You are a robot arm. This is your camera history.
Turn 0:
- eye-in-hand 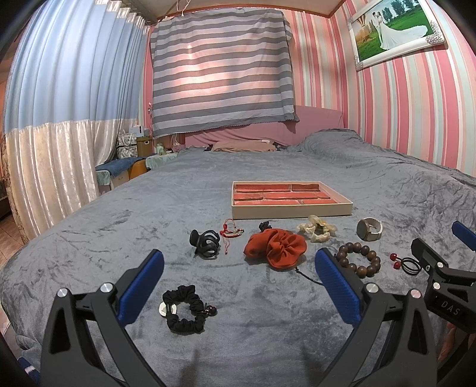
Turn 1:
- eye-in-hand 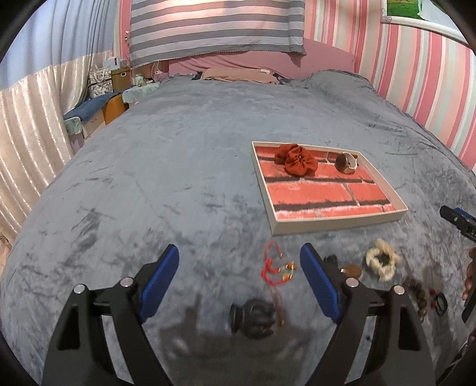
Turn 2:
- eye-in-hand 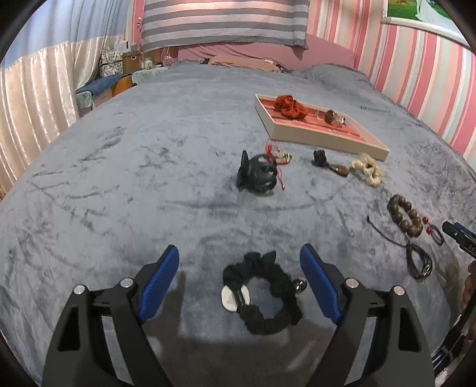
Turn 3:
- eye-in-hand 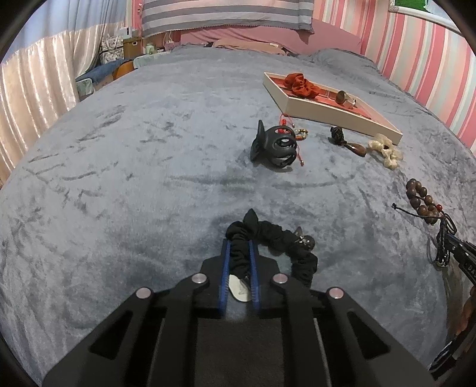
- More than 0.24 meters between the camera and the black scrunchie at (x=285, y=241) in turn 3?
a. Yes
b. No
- b
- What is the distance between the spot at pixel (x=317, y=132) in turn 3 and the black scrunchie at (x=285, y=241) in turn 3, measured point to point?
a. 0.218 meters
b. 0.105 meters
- a
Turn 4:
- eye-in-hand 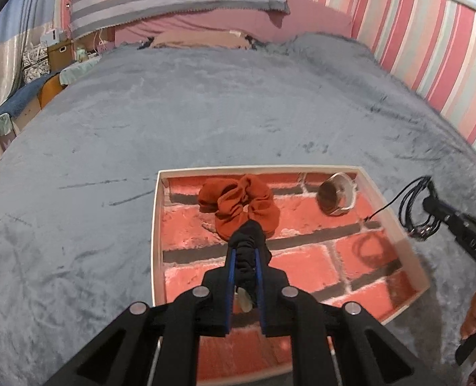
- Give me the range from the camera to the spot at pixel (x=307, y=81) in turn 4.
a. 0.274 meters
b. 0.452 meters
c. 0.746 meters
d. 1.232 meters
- c
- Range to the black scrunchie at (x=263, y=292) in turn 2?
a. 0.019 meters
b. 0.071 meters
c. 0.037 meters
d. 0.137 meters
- d
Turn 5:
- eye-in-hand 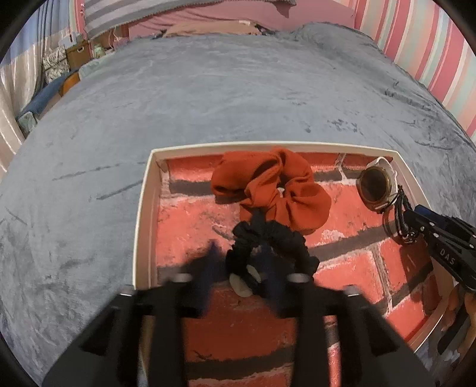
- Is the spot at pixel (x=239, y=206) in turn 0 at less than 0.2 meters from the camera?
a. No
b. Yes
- a
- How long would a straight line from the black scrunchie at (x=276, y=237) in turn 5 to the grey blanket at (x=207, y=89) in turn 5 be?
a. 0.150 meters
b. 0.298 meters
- b
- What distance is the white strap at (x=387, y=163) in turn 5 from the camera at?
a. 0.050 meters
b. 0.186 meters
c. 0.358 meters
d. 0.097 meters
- b
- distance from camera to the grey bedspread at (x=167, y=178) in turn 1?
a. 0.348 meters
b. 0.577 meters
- a
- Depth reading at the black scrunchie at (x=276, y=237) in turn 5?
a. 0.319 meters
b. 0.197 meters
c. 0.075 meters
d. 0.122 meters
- d
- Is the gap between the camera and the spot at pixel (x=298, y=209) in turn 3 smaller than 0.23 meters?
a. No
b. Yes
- b
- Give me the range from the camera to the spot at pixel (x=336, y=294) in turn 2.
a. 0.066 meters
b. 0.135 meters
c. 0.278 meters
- a
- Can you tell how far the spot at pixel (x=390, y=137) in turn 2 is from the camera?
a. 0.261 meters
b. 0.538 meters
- b
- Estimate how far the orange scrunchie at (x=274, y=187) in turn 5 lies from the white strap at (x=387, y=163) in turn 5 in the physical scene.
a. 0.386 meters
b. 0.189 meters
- b
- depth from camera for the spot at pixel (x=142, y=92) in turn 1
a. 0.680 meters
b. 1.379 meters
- b
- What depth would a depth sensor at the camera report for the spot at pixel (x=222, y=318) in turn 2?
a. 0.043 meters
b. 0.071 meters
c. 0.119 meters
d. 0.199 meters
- c
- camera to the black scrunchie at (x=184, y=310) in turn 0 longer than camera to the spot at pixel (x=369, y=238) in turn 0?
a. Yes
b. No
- b
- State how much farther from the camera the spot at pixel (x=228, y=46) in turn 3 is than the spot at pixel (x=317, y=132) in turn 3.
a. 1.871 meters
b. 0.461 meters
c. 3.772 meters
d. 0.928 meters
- d
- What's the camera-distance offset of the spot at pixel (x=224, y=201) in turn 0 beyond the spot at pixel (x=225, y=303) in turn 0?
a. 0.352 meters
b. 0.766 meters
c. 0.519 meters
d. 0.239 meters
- a
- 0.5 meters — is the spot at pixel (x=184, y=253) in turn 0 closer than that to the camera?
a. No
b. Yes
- b
